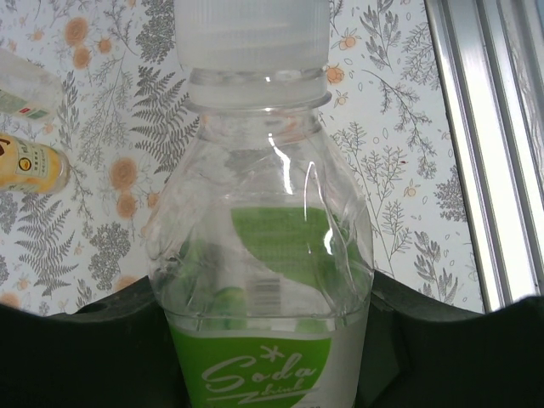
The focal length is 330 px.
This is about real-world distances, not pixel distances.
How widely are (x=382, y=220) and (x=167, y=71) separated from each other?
308 mm

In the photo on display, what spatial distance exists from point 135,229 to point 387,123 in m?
0.312

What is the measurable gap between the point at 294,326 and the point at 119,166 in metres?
0.403

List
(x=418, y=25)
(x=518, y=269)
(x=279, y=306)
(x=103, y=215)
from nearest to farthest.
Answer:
(x=279, y=306) → (x=518, y=269) → (x=418, y=25) → (x=103, y=215)

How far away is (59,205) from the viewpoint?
43.8cm

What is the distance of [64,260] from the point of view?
43.0 centimetres

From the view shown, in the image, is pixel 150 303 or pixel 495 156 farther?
pixel 495 156

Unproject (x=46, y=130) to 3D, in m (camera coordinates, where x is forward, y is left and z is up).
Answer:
(0.452, 0.305, 0.102)

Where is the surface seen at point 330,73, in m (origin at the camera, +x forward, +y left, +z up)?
(0.354, -0.066, 0.140)

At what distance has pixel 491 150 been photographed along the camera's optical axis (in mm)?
310

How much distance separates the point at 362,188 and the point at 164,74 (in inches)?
10.84

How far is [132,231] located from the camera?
0.406 m

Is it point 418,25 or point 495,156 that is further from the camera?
point 418,25

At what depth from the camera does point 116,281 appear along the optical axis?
1.333ft

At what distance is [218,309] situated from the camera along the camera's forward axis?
0.073m

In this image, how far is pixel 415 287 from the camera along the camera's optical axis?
1.051 ft

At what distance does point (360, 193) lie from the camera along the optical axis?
13.32 inches
